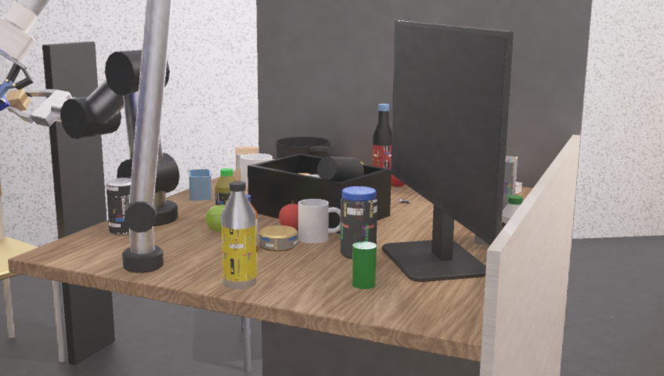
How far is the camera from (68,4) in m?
4.10

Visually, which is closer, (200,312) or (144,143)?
(144,143)

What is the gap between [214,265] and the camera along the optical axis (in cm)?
155.7

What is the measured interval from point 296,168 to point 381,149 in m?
0.30

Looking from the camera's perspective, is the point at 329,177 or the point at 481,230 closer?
the point at 481,230

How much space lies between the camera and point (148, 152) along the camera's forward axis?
147.5cm

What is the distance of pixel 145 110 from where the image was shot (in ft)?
4.78

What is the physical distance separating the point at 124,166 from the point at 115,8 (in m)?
2.59

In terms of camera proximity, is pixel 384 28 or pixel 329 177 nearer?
pixel 329 177

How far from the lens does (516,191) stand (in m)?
2.15

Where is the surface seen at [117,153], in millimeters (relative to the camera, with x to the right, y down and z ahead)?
(-1208, -197, 4327)

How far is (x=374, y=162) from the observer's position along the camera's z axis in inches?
88.13

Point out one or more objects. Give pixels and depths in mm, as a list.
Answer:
- mug [315,221]: 1692 mm
- monitor [450,139]: 1458 mm

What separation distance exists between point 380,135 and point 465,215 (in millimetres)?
836

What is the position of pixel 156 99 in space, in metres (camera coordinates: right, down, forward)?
(-0.334, -0.167, 1.457)

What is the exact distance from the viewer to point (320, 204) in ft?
5.73

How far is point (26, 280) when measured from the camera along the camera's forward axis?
160.79 inches

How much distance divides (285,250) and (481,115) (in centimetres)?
55.3
